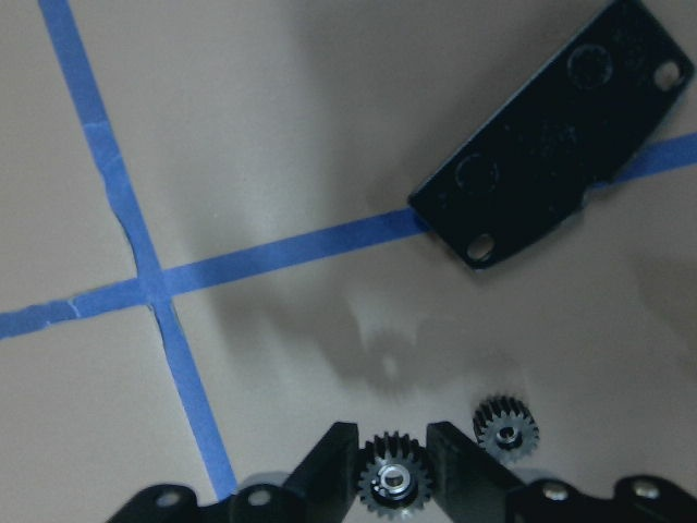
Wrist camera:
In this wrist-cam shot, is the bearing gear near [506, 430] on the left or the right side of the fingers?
right
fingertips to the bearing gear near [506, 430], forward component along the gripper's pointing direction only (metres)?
0.023 metres
